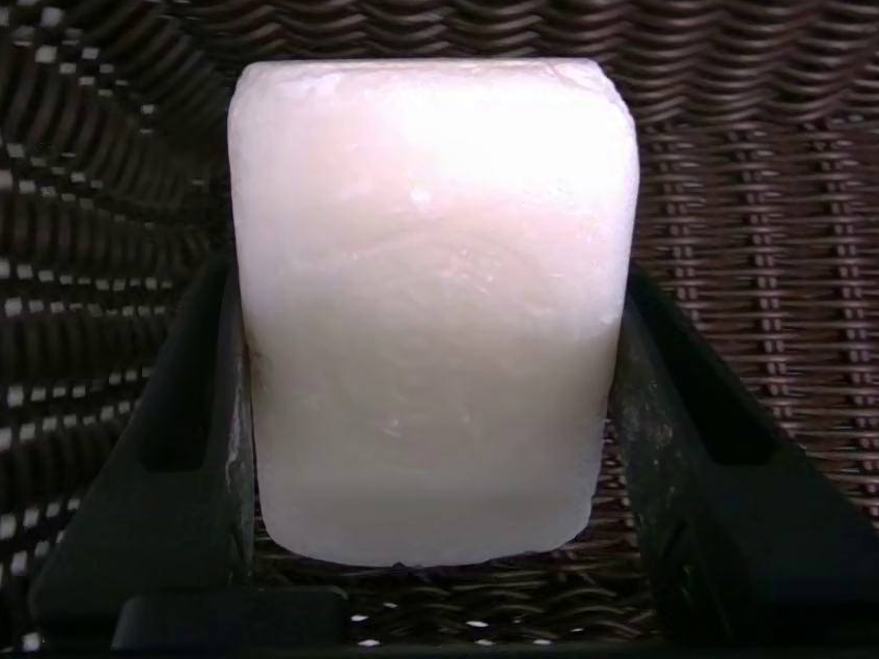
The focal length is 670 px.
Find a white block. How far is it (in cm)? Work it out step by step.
Position in the image: (427, 306)
Edges: (432, 60), (439, 564)
Apparent size = √((439 - 432)² + (564 - 60)²) = 504 px
True size ≈ 8.5 cm
Depth = focal length × true size / apparent size = 670 × 8.5 / 504 = 11.3 cm
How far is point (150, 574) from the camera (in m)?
0.070
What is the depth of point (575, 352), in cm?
10.7
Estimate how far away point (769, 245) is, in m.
0.194
